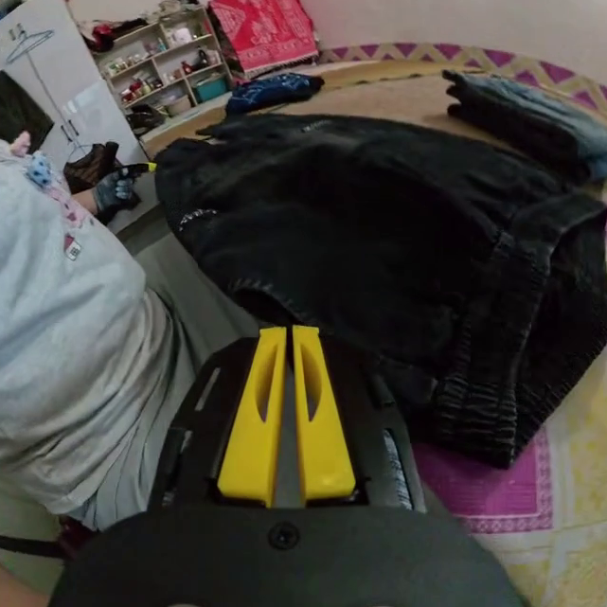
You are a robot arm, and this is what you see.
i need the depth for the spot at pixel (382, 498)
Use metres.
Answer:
about 0.052m
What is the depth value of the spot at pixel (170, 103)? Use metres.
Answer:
about 2.393m
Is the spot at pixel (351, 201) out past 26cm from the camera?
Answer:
yes
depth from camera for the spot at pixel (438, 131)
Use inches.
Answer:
about 17.4in
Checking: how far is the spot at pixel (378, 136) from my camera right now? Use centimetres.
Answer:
about 46.1cm
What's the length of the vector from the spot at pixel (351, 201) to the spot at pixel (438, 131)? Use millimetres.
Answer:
about 320mm
